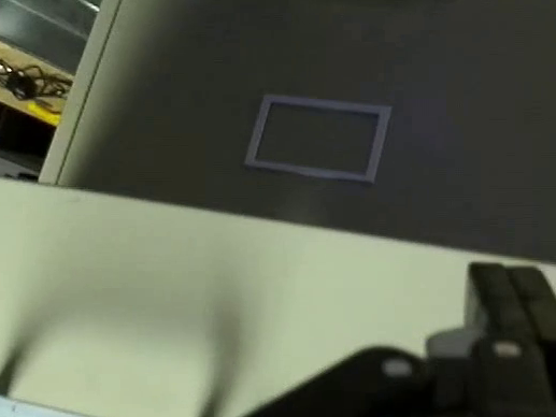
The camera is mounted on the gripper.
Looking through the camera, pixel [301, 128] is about 0.521 meters away.
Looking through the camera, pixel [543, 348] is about 0.129 meters away.
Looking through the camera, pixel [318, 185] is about 0.500 meters away.
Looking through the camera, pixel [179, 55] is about 0.584 meters away.
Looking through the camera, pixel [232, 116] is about 0.547 meters away.
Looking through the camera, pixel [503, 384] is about 0.112 meters away.
